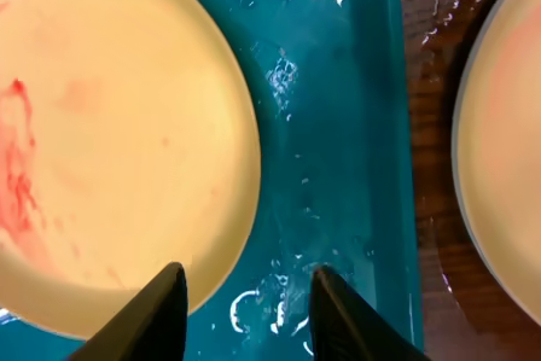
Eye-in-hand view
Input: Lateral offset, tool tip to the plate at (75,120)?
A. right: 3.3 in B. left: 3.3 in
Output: B
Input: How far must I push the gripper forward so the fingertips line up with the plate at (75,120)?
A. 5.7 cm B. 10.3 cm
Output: B
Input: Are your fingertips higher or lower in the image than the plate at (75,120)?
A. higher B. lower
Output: B
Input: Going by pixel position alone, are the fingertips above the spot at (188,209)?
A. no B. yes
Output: A
